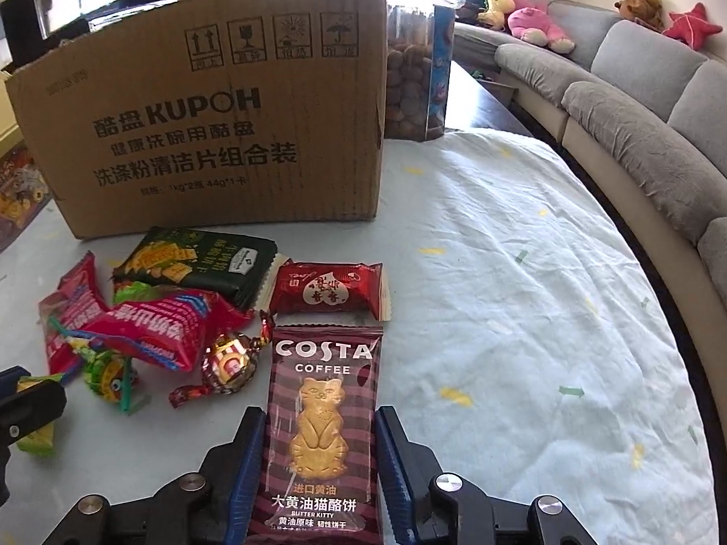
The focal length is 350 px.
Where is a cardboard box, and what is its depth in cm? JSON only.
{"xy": [233, 105], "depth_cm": 14.9}
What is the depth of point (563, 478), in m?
0.113
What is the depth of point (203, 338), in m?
0.141
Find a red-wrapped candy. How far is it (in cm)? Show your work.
Position in the image: (306, 287)
Opposite edges: (274, 285), (388, 293)
Size in pixels = √((388 − 274)² + (293 − 285)²) = 114 px
True size ≈ 5.5 cm
Depth = focal length × true size ÷ size in pixels = 350 × 5.5 ÷ 114 = 16.9 cm
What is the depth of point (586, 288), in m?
0.175
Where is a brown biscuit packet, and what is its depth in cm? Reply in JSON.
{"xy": [315, 501], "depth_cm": 9.9}
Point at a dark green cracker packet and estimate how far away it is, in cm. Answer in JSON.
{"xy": [230, 264], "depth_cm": 17.4}
